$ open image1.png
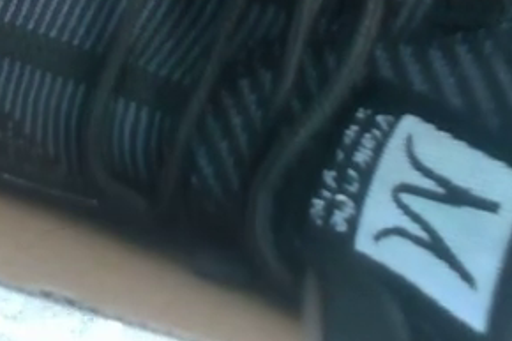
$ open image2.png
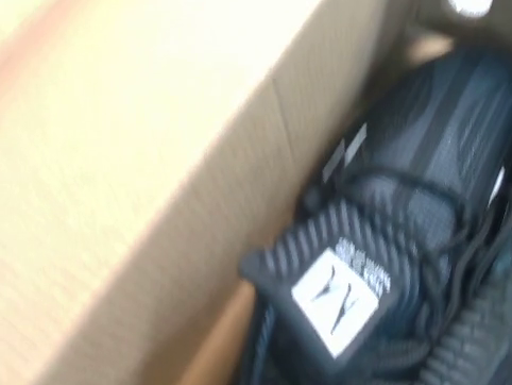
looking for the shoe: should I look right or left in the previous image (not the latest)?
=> Left.
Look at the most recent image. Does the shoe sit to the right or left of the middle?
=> Right.
